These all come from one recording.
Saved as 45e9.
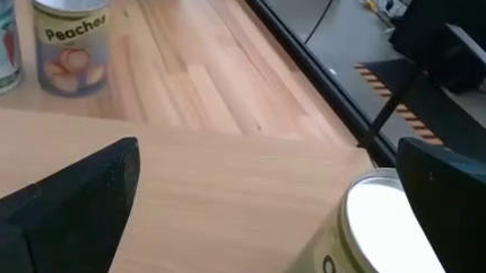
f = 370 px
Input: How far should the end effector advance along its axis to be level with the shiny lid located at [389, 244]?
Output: The approach-axis offset between the TCP and the shiny lid located at [389, 244] is 17 mm.
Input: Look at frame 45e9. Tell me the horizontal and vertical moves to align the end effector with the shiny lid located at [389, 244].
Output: Getting the TCP in line with the shiny lid located at [389, 244] takes 49 mm right and 52 mm down.
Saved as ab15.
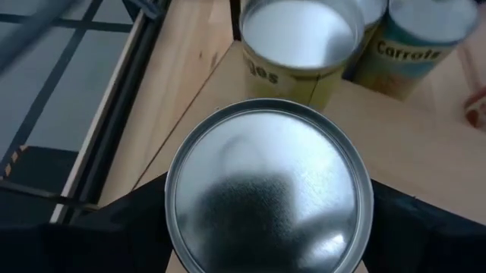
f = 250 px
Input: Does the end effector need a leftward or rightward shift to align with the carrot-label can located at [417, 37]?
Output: With the gripper as reference, the carrot-label can located at [417, 37] sits to the right.
